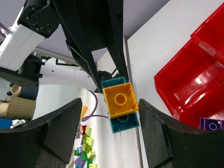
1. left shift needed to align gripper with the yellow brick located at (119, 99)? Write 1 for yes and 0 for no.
0
